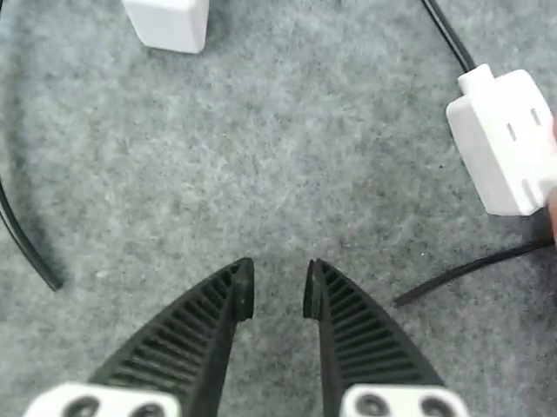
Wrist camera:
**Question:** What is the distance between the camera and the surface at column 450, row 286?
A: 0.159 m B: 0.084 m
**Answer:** A

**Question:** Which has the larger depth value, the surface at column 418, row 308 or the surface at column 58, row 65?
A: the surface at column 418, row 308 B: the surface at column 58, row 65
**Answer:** A

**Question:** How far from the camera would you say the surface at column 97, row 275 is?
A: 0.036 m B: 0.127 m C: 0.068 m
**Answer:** B

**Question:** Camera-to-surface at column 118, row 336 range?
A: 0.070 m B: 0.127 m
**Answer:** B

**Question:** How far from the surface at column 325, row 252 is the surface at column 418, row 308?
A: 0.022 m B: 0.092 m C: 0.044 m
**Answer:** C

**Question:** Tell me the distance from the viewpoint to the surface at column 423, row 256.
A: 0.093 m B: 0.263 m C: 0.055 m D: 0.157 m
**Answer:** D

